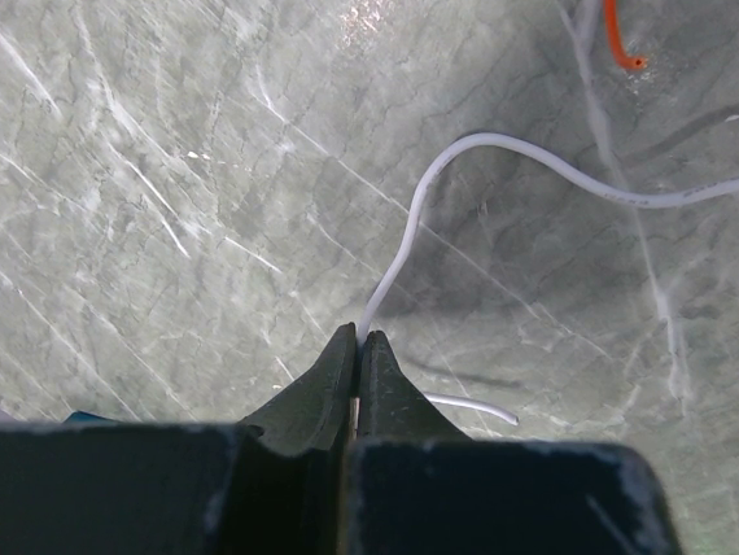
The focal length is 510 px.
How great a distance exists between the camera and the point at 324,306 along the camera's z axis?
0.168m

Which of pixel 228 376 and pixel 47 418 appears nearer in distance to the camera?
pixel 228 376

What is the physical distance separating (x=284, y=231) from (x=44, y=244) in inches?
4.12

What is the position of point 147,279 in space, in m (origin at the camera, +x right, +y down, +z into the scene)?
(-0.081, 0.001, 0.187)

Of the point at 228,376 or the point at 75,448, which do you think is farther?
the point at 228,376

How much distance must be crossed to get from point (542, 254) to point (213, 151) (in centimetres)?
9.5

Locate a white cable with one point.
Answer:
(420,196)

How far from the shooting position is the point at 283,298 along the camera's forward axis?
0.171 m

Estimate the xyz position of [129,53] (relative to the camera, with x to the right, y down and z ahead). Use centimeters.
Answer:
(-6.3, -5.9, 13.4)

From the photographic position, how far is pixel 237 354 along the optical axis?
0.198m

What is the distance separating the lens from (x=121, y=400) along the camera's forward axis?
0.248 meters

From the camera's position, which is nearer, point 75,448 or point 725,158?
point 75,448

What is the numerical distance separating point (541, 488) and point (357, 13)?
4.24 inches

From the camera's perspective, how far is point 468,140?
0.393ft

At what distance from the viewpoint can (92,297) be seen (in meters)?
0.205

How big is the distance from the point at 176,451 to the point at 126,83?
0.136 metres

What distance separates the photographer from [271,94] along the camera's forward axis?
129mm

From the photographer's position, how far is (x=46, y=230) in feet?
0.617
